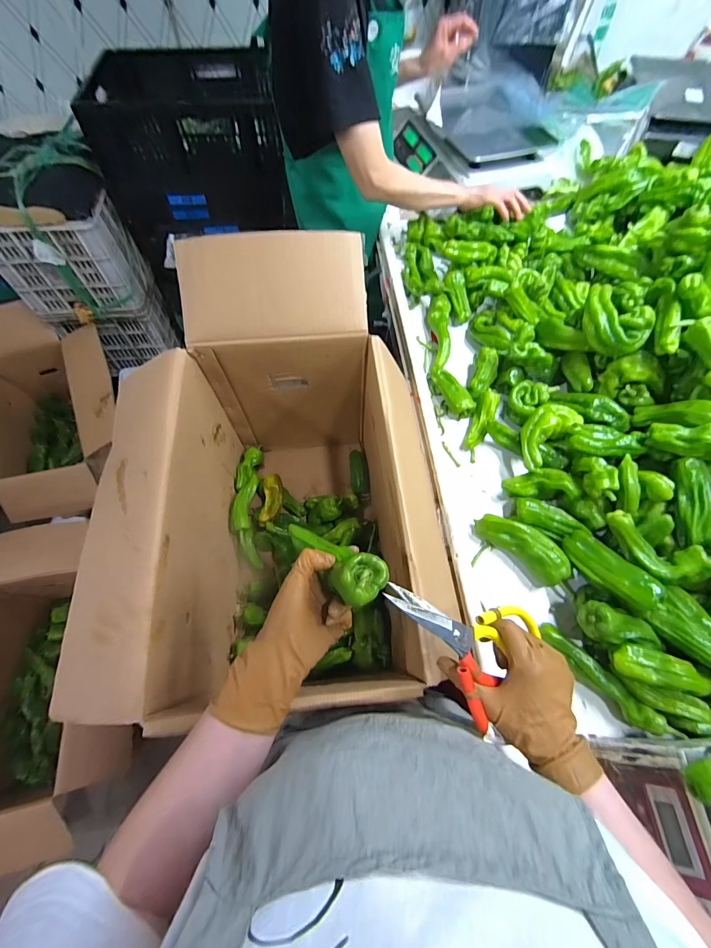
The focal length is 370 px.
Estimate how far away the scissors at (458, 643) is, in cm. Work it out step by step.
Opposite edges: (385, 586), (488, 733)
Actual size across the line of sight ~ 16.6 cm
Apparent size = sqrt((488 - 385)**2 + (733 - 586)**2) = 179 px
Depth = focal length * actual size / apparent size = 370 * 16.6 / 179 = 34.3 cm
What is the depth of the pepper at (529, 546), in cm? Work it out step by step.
Opposite edges: (481, 518), (569, 579)
Actual size across the line of sight ~ 16.1 cm
Apparent size = sqrt((569 - 481)**2 + (579 - 518)**2) = 107 px
Depth = focal length * actual size / apparent size = 370 * 16.1 / 107 = 55.7 cm
